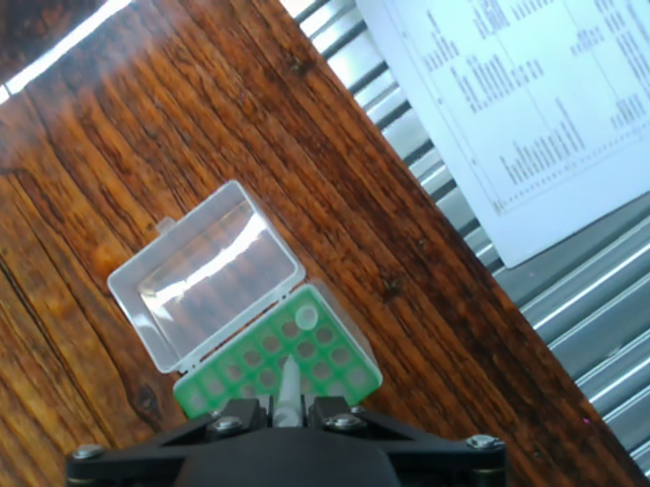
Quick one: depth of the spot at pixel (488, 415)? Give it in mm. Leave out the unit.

552

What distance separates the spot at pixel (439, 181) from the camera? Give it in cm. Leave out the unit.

54.7

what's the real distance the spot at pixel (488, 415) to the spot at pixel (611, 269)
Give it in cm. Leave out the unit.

16.6

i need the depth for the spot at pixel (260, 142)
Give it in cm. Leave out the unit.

55.2

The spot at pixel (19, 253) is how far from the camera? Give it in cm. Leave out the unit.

56.6

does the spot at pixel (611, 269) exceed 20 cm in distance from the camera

Yes.

